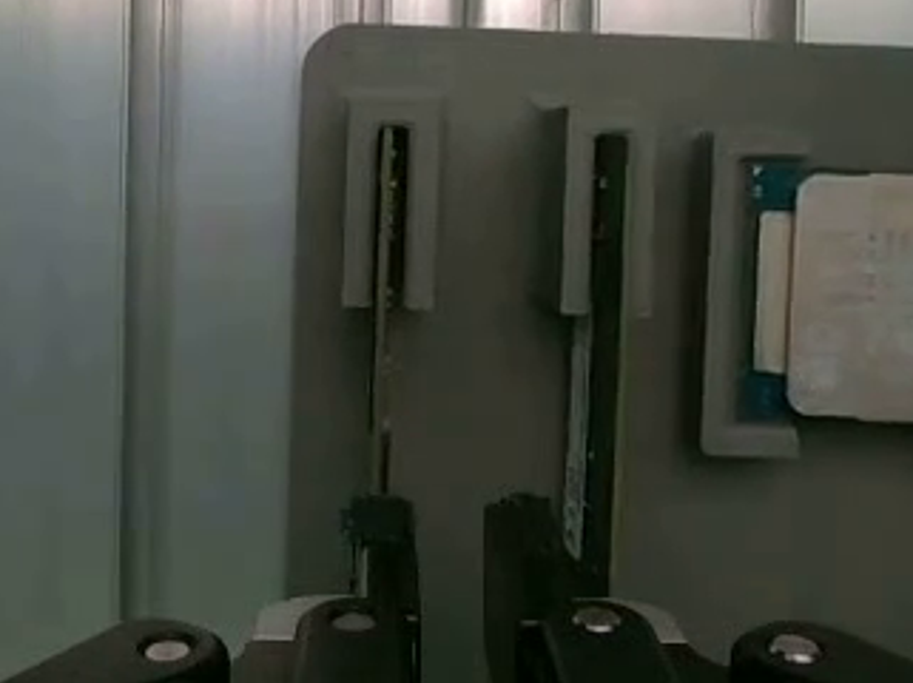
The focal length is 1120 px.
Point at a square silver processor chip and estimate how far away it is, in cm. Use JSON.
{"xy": [903, 328], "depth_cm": 19.5}
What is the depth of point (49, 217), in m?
0.21
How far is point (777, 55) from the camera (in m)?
0.21
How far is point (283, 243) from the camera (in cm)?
21.2
